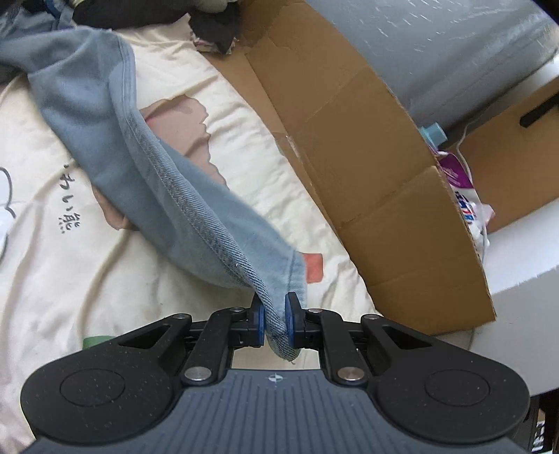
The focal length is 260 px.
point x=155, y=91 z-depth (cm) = 32.5
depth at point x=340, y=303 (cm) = 35.7
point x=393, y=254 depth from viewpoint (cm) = 36.8
